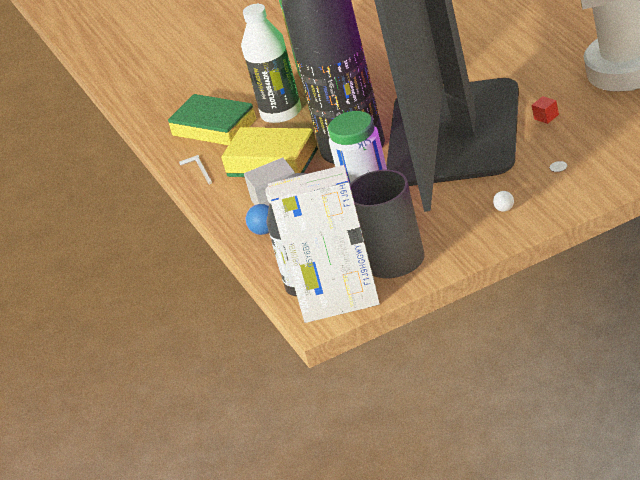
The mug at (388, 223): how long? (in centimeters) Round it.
It's 13 cm long.

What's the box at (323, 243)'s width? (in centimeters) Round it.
roughly 9 cm

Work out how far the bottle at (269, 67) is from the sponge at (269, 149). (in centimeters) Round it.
The distance is about 13 cm.

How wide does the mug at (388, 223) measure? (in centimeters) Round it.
Something like 7 cm.

